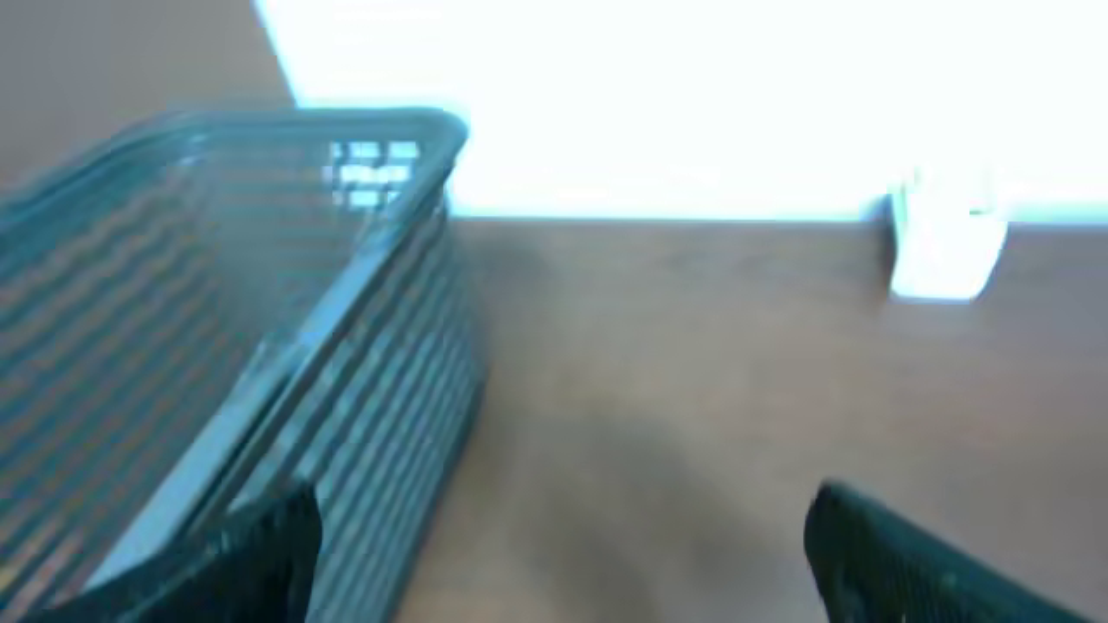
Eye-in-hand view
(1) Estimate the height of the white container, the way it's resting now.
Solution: 84 mm
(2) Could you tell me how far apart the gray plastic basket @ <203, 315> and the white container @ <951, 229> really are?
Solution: 693 mm
